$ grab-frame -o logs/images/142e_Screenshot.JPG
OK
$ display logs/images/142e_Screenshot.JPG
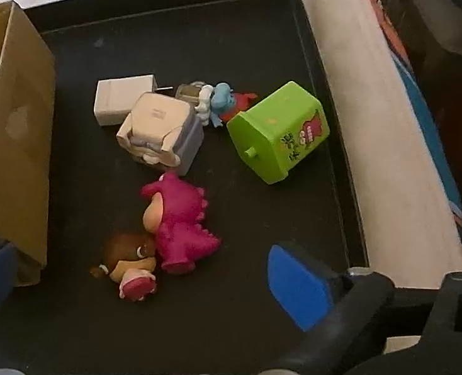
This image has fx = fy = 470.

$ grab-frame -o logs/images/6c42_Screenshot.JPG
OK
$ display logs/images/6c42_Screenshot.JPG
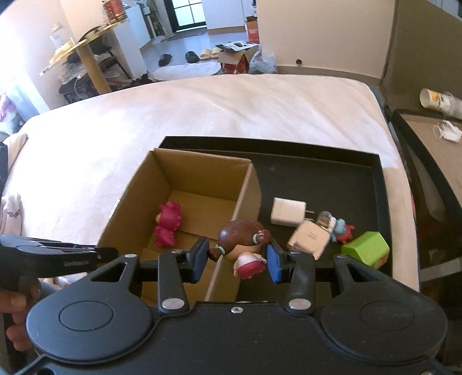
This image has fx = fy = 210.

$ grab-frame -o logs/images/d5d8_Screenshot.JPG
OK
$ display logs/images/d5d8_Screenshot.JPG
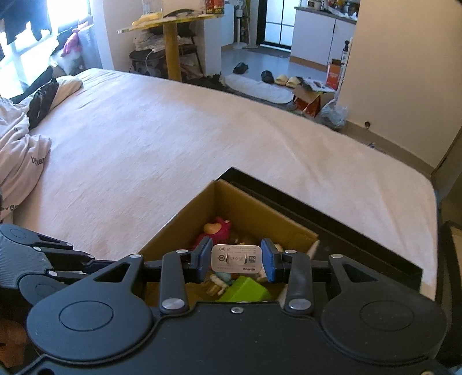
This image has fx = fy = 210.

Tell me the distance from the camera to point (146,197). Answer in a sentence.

I'd say 14.6 inches.

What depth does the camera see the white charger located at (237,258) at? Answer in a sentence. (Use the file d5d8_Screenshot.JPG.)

I'd estimate 4.9 inches.

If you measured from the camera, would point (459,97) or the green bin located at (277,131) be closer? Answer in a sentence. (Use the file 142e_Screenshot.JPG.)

The green bin located at (277,131) is nearer the lens.

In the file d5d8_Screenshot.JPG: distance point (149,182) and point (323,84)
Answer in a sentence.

That's roughly 58.7 inches.

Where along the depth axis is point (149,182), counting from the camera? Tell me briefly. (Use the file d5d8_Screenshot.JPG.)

About 15.6 inches.

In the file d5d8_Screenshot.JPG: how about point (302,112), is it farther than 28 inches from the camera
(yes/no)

yes

